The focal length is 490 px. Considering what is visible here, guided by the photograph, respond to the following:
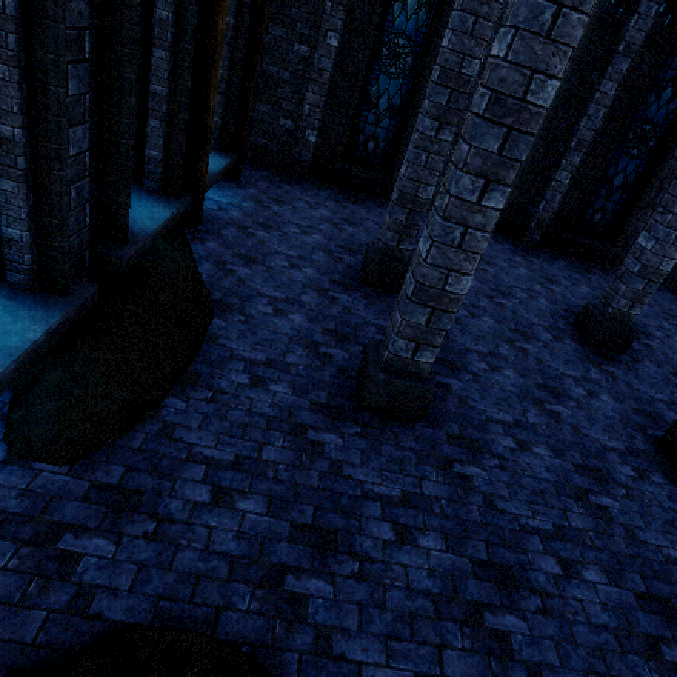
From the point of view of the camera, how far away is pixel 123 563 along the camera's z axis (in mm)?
3258

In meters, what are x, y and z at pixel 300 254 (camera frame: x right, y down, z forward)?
(-0.60, -1.37, 8.11)

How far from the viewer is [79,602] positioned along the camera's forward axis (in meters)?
3.01

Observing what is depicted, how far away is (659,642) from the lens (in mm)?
3772

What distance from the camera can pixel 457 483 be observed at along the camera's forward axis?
4659 mm

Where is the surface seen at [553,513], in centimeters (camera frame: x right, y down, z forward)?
(208, 169, 466)

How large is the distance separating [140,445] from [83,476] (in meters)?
0.48

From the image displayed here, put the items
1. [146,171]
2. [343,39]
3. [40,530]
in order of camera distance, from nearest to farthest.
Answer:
1. [40,530]
2. [146,171]
3. [343,39]

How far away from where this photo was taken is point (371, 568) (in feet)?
12.1

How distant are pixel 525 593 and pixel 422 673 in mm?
1181

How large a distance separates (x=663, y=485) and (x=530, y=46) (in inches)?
192

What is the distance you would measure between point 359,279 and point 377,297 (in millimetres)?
569

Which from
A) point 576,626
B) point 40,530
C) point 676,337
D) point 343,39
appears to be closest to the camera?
point 40,530

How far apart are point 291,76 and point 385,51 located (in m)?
2.12

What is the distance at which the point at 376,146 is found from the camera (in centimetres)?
1178

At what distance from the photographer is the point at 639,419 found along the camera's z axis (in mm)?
6599

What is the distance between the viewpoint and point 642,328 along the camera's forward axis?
31.6ft

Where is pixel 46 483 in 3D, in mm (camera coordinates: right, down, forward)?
(-2076, 1043, 3597)

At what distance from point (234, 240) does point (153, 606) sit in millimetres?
5782

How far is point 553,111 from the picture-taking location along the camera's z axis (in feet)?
35.6

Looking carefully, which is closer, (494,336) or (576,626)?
(576,626)

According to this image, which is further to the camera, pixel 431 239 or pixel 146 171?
pixel 146 171

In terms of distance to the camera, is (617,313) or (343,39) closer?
(617,313)
